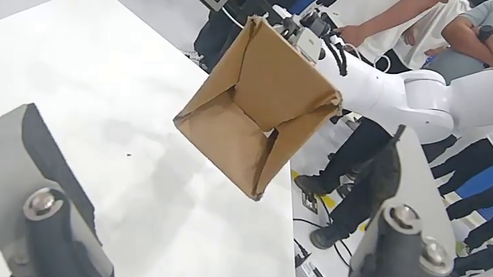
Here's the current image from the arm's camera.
Jaw opening for the carton?
roughly 87 mm
